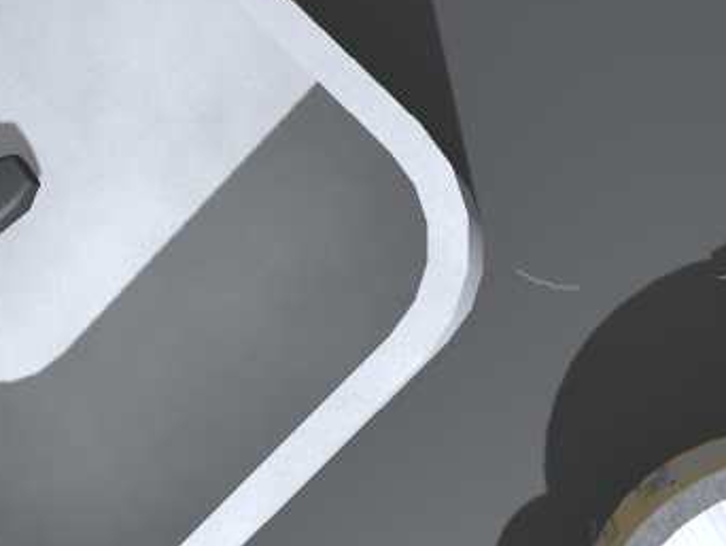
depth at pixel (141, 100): 0.236 metres
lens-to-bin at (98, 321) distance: 0.238 metres
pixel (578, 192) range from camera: 0.223 metres
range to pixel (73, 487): 0.239 metres
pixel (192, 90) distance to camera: 0.234 metres
